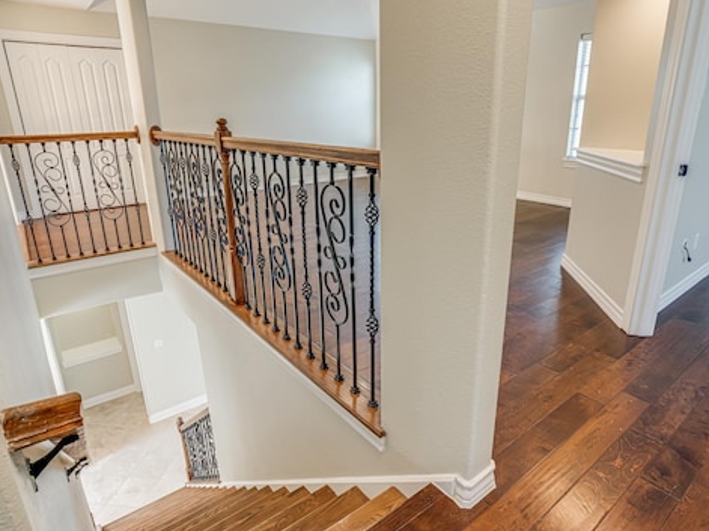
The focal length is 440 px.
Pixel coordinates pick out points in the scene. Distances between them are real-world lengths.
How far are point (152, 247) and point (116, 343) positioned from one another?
3.25 m

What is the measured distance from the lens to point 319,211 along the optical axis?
77.5 inches

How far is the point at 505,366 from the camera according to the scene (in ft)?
7.04

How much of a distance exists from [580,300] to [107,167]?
512cm

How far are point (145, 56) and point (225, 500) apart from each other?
3.25m

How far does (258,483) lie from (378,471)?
1770 millimetres

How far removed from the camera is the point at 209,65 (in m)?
5.38

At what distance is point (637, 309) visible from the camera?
2.33 meters

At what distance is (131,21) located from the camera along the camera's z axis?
10.4 ft

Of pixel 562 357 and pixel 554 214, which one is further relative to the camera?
pixel 554 214

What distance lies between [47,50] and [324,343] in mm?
4592

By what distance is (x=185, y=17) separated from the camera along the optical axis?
506 cm

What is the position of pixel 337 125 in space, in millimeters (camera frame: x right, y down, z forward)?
(-244, -2163, 6781)

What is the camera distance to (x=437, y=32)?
1099 mm

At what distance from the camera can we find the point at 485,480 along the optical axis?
4.71 feet

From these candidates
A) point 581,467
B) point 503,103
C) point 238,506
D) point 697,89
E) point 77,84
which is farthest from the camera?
point 77,84

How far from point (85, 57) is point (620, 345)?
557 cm

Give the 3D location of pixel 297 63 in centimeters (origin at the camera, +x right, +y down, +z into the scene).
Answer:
(-78, -280, 610)

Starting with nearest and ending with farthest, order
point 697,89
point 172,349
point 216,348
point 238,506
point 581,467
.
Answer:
1. point 581,467
2. point 697,89
3. point 238,506
4. point 216,348
5. point 172,349

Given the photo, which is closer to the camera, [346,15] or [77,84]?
[77,84]

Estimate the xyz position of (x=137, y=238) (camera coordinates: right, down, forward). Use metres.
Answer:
(-2.05, -0.26, 4.29)

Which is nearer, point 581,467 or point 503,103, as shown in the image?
point 503,103

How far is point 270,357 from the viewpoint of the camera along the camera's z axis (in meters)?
2.47
